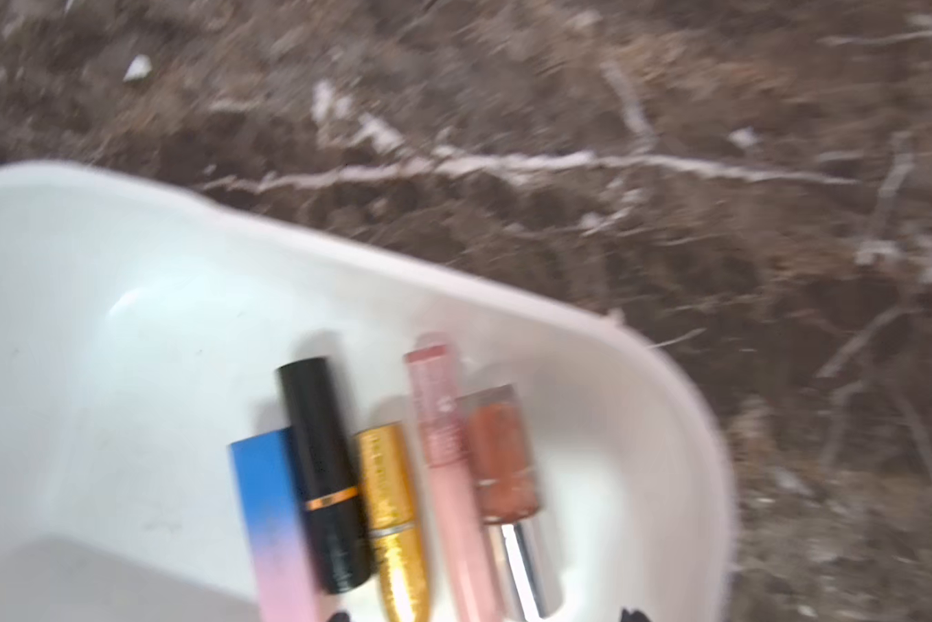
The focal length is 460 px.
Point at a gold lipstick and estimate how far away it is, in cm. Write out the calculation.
Position in the image: (382, 448)
Edge pixels: (370, 540), (420, 532)
Size in pixels = √((420 - 370)² + (540 - 532)²) = 51 px
Actual size ≈ 1.8 cm
Depth = focal length × actual size / size in pixels = 460 × 1.8 / 51 = 16.2 cm
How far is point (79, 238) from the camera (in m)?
0.156
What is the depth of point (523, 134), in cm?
19.6
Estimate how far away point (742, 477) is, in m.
0.182
